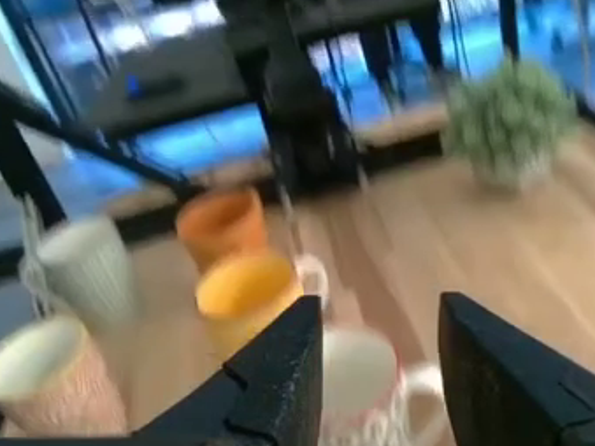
1. If you convert top-origin pixel y to y-up coordinates using y' = height - y, which has the smaller y', the yellow-lined mug at pixel [257, 281] or the handle at pixel [420, 383]?
The handle
2. If the handle at pixel [420, 383] were slid right in the camera's view with the gripper held still, would the two get closer?
No
3. Suppose a half-photo thumbnail must include the handle at pixel [420, 383]. Which half, left or right, should it show?
Right
4. Cropping away the lower part of the picture bit by bit, which of the handle at pixel [420, 383] or the yellow-lined mug at pixel [257, 281] is the last to remain?
The yellow-lined mug
